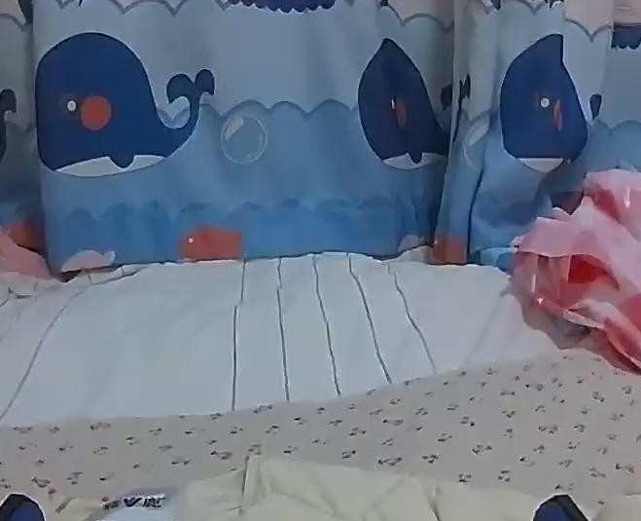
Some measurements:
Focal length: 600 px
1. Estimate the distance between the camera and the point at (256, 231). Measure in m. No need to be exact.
1.00 metres
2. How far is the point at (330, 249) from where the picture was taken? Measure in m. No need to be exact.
1.02 metres
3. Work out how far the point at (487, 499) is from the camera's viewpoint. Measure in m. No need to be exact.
0.38 metres
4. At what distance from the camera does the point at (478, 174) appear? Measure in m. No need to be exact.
0.96 metres
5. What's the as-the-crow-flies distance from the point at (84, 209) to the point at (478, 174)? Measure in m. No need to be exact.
0.65 metres
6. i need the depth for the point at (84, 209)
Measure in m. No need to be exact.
0.93 metres
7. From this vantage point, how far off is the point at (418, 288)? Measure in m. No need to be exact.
0.82 metres
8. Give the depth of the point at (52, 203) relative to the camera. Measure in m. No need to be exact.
0.91 metres
